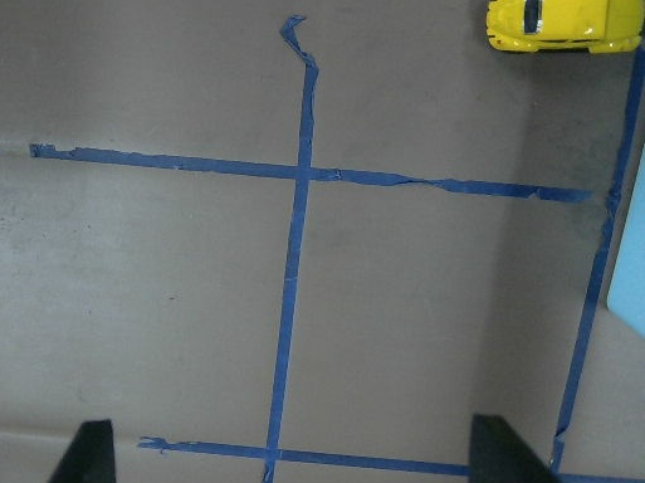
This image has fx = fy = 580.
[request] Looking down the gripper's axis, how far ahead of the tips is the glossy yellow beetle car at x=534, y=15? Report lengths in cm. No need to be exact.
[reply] 25cm
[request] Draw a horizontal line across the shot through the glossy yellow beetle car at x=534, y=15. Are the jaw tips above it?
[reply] No
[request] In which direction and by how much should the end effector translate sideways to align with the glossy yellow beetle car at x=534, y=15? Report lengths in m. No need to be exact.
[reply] Right: 0.18m
